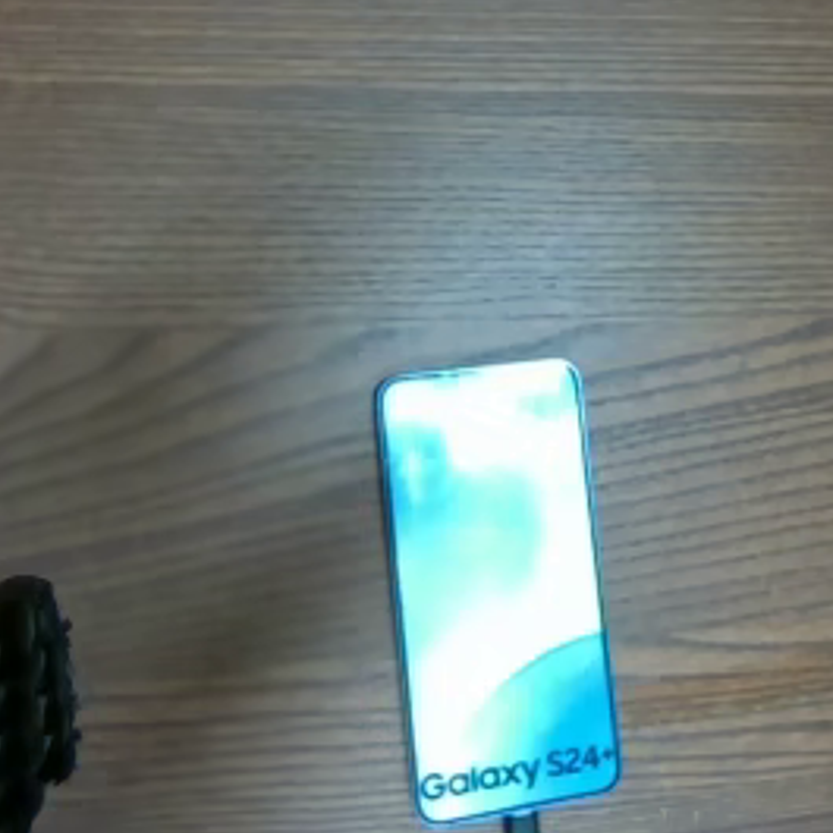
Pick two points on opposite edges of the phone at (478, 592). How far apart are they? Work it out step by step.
Real size ≈ 7.4 cm
Edge pixels: (393, 601), (597, 581)
Size in the image = sqrt((597 - 393)^2 + (601 - 581)^2) = 205 px
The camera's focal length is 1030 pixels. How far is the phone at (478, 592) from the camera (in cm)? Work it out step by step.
Distance from the camera = focal length * real size / size in the image = 1030 * 7.4 / 205 = 37.2 cm
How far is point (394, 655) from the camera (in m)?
0.366
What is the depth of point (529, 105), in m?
0.403
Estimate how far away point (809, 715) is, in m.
0.398
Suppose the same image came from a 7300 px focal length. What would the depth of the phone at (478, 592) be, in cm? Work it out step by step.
Distance from the camera = focal length * real size / size in the image = 7300 * 7.4 / 205 = 263.5 cm
